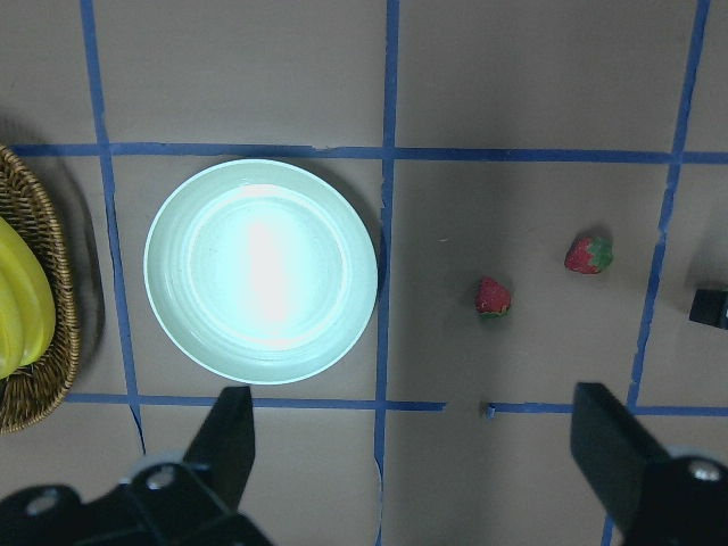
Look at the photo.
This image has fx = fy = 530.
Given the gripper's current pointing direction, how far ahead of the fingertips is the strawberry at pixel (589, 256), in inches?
11.2 inches
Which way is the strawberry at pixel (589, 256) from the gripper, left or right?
Right
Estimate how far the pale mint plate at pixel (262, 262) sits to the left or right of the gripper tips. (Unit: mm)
Left 115 millimetres
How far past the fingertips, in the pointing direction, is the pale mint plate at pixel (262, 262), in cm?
30.4 centimetres
